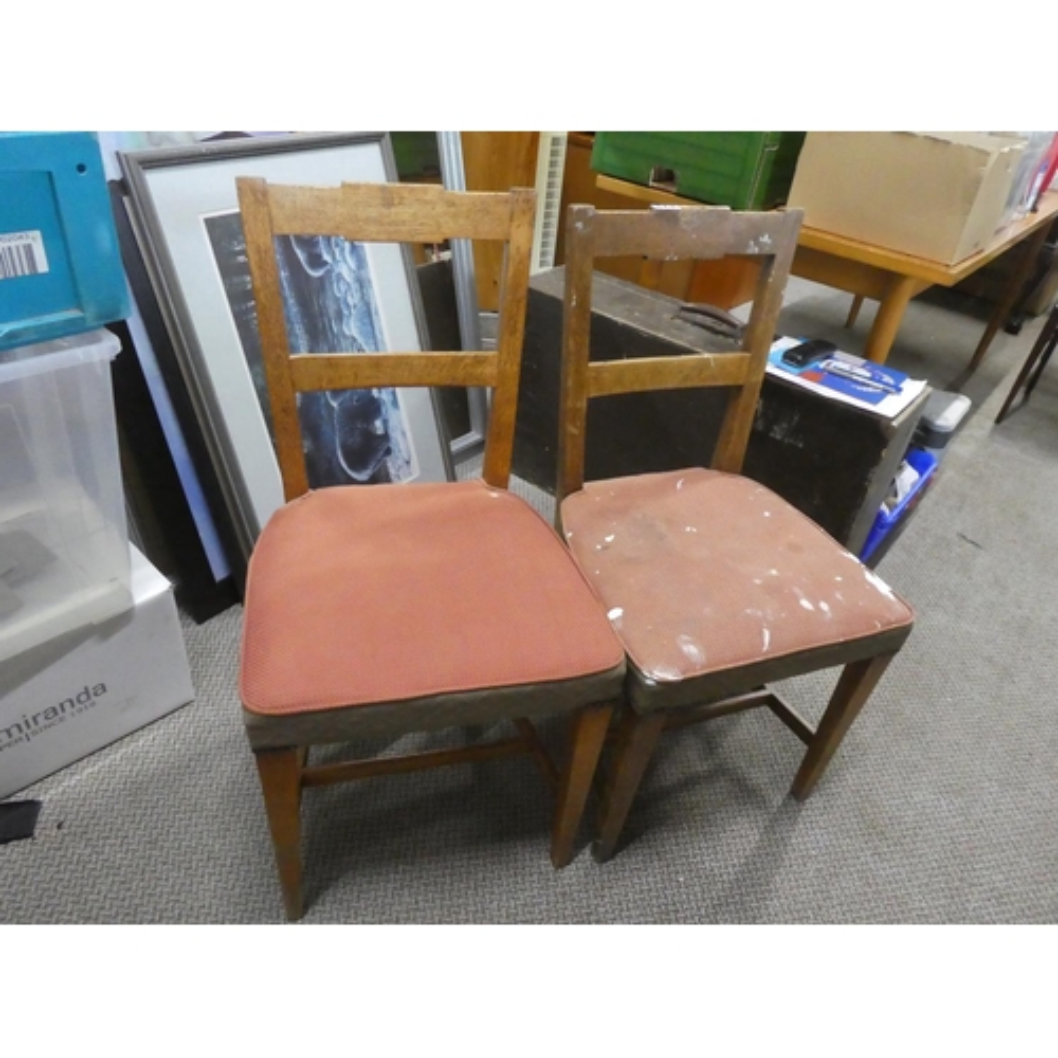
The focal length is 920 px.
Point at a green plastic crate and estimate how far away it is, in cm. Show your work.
Pixel: (705, 163)
Edges: (593, 155), (792, 172)
Apparent span = sqrt((792 - 593)^2 + (172 - 155)^2) = 200 px
Actual span ≈ 40.4 cm
Depth = focal length * actual span / apparent span = 920 * 40.4 / 200 = 185.8 cm
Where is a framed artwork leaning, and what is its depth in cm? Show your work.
Pixel: (314, 316)
Edges: (208, 142), (356, 481)
Apparent span = sqrt((356 - 208)^2 + (481 - 142)^2) = 370 px
Actual span ≈ 60.7 cm
Depth = focal length * actual span / apparent span = 920 * 60.7 / 370 = 150.9 cm
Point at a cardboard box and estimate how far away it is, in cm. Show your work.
Pixel: (908, 189)
Edges: (792, 185), (1008, 193)
Apparent span = sqrt((1008 - 792)^2 + (193 - 185)^2) = 216 px
Actual span ≈ 39.7 cm
Depth = focal length * actual span / apparent span = 920 * 39.7 / 216 = 169.1 cm
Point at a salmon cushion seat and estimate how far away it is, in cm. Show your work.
Pixel: (413, 599)
Edges: (244, 612), (591, 591)
Apparent span = sqrt((591 - 244)^2 + (612 - 591)^2) = 348 px
Actual span ≈ 41.3 cm
Depth = focal length * actual span / apparent span = 920 * 41.3 / 348 = 109.2 cm
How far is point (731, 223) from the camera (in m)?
1.236
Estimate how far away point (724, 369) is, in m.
1.315
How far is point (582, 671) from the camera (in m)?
1.061
